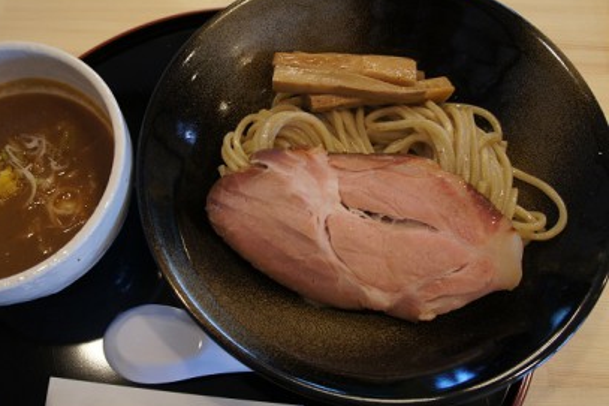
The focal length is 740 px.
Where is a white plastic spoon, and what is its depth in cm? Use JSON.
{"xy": [163, 346], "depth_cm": 39.7}
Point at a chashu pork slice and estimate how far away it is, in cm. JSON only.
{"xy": [365, 231], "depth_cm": 40.1}
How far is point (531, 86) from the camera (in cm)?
42.4
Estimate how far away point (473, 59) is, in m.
0.439
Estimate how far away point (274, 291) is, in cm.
40.9
